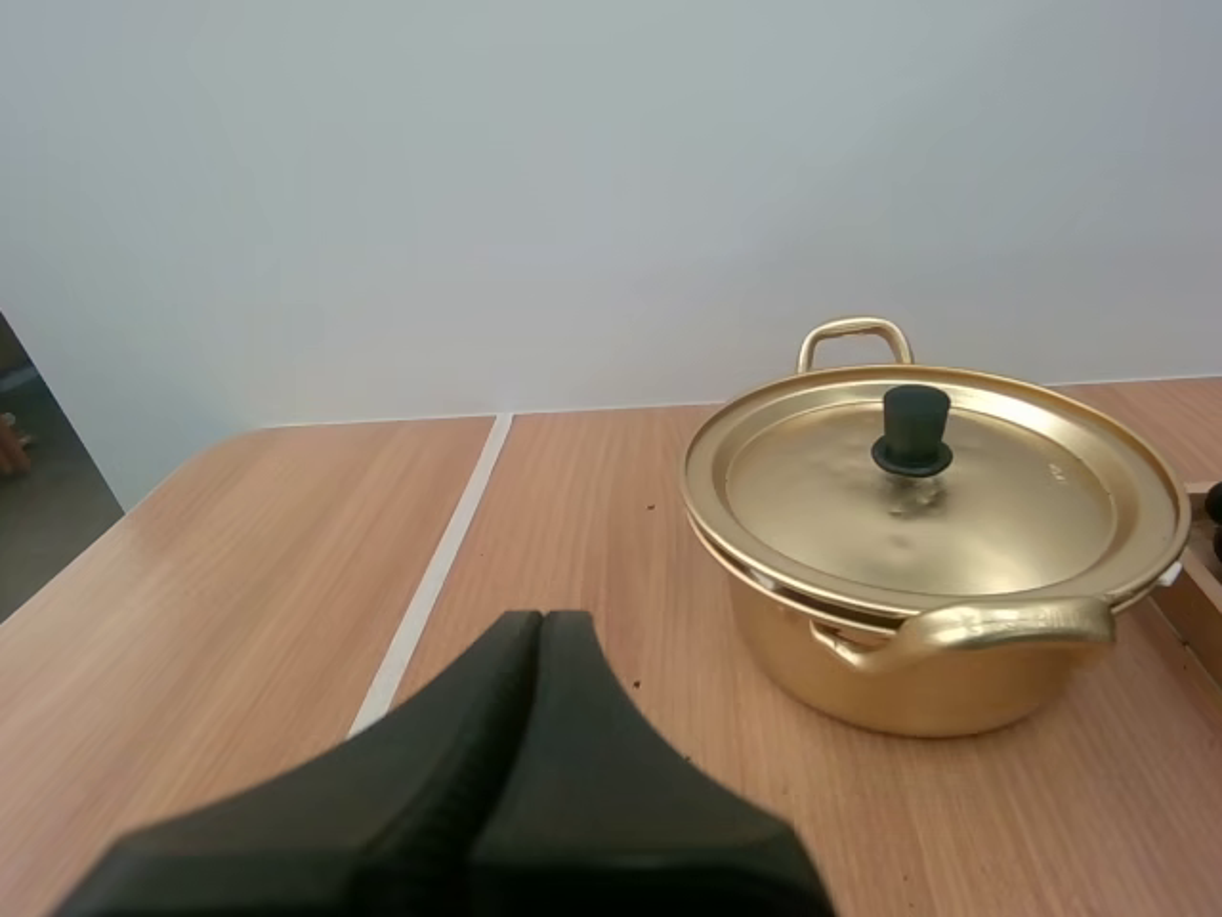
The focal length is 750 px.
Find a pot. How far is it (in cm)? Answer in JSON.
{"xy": [936, 535], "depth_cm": 23.7}
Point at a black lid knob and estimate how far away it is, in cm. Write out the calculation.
Location: (909, 449)
Opposite edges: (912, 384), (912, 476)
Apparent size = 476 - 384 = 92 px
True size ≈ 3.3 cm
Depth = focal length × true size / apparent size = 750 × 3.3 / 92 = 26.9 cm
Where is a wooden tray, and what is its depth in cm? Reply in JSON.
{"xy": [1190, 602], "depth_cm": 27.7}
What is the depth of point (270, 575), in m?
0.38
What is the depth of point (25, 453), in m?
1.97
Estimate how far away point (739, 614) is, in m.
0.28
